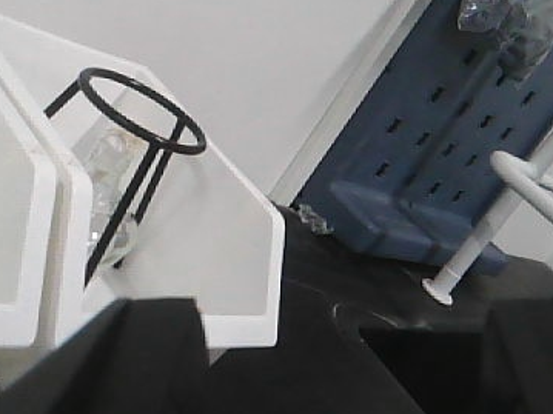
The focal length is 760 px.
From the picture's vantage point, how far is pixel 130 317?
109mm

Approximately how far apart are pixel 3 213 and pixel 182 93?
37.2 centimetres

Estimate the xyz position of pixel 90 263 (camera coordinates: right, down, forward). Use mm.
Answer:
(-96, 29, 406)

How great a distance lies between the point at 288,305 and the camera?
0.668m

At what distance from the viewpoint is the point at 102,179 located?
0.443 meters

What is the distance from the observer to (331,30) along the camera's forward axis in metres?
0.768

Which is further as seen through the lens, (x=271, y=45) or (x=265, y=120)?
(x=265, y=120)

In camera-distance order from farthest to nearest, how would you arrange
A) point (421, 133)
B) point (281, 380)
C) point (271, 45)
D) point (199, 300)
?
point (421, 133) > point (271, 45) > point (281, 380) > point (199, 300)

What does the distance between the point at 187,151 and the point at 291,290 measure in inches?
12.25

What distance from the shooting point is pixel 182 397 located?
0.103 meters

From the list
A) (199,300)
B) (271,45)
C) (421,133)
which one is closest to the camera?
(199,300)

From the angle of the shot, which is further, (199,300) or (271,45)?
(271,45)

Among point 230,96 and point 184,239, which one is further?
point 230,96

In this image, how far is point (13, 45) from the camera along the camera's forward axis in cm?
49.8

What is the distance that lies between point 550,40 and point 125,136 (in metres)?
0.547

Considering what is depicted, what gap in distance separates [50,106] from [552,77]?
2.452 feet

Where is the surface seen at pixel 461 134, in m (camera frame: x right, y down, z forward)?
(0.231, -0.090, 0.939)

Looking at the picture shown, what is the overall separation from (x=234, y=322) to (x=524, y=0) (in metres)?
0.488

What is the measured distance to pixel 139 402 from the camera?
0.093 meters

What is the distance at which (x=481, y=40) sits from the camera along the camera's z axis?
2.696ft

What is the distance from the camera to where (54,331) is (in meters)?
0.346

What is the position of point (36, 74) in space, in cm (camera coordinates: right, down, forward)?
(-15.9, -8.8, 51.5)

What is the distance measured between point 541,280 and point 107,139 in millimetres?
1037
